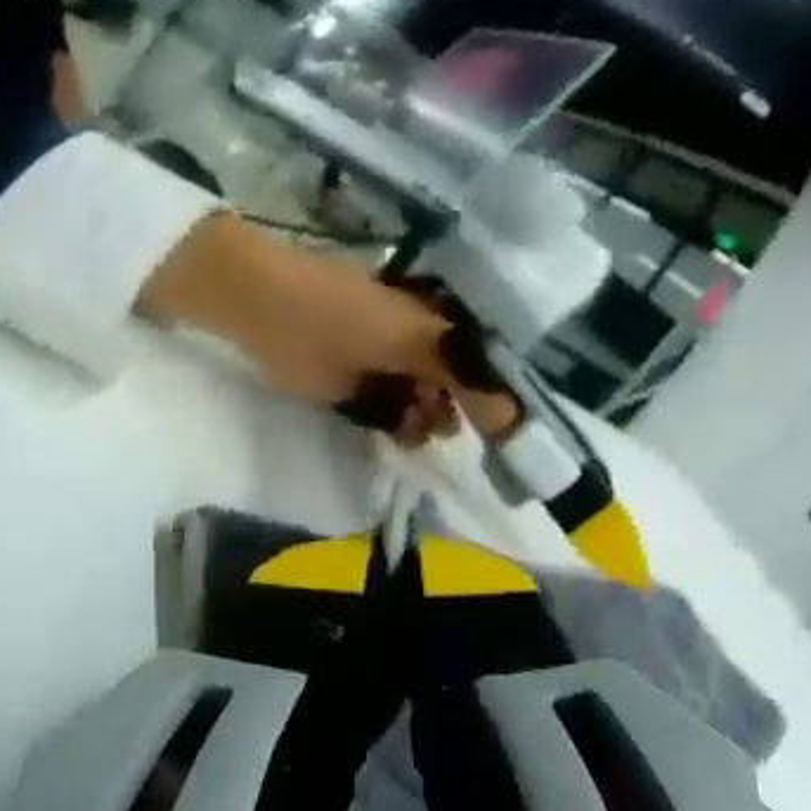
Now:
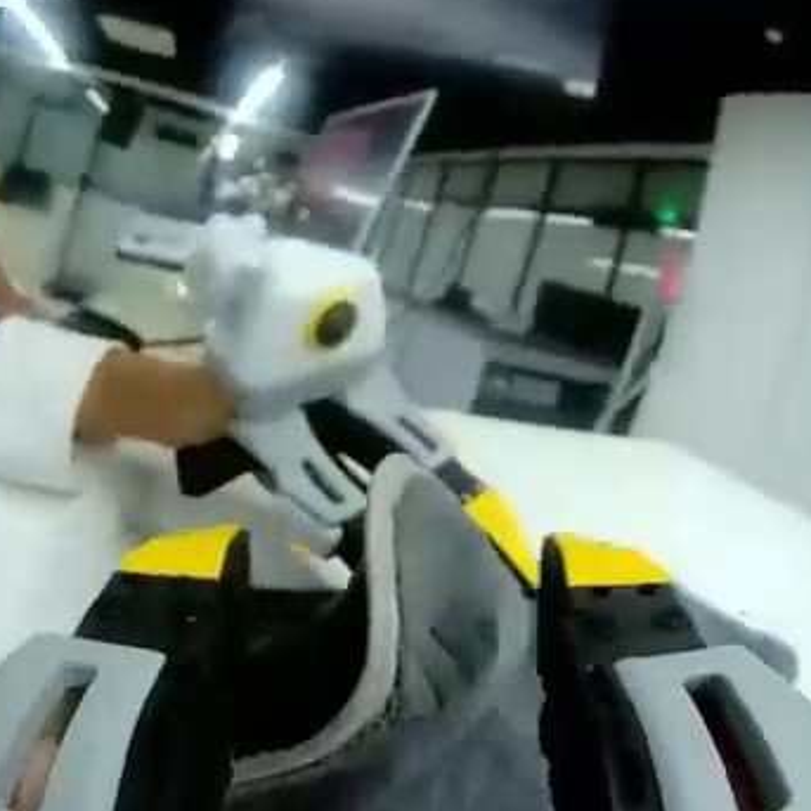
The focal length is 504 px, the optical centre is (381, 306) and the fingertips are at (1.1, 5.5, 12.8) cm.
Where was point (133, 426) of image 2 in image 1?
[215, 317]
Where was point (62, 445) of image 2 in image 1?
[113, 313]
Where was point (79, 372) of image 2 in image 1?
[168, 226]
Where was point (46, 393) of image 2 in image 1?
[113, 241]
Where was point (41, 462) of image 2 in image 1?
[78, 325]
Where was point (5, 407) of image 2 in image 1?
[51, 245]
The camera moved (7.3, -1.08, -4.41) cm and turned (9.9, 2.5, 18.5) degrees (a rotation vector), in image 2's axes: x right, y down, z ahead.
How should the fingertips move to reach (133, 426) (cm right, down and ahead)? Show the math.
In image 1: (215, 317)
Lens distortion: too large to triangulate
Depth ≈ 26.0 cm
Right of the camera ≈ -14.3 cm
Down from the camera ≈ 6.9 cm
From the fingertips = (right, down, depth) - fingertips = (-14.3, 6.9, 26.0) - (1.1, 5.5, 12.8) = (-15.4, 1.4, 13.2) cm
Between the fingers? no
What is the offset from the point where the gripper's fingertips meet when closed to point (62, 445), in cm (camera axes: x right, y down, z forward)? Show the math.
In image 1: (113, 313)
Lens distortion: too large to triangulate
Depth ≈ 22.1 cm
Right of the camera ≈ -17.0 cm
Down from the camera ≈ 7.4 cm
From the fingertips = (right, down, depth) - fingertips = (-17.0, 7.4, 22.1) - (1.1, 5.5, 12.8) = (-18.1, 1.9, 9.3) cm
Between the fingers? no
